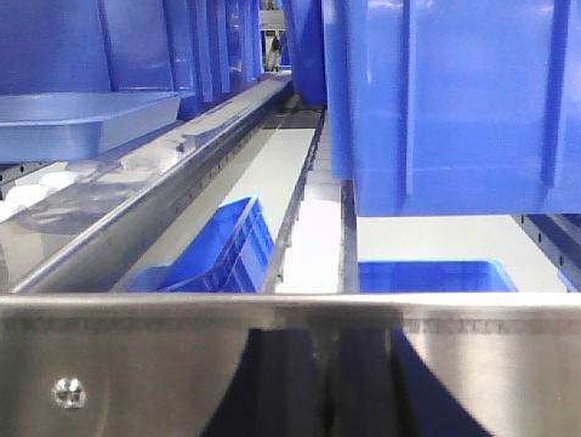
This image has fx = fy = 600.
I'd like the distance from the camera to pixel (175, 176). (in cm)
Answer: about 31.8 centimeters
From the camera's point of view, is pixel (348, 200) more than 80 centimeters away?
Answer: no
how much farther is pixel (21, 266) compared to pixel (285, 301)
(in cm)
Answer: about 5.1 centimeters
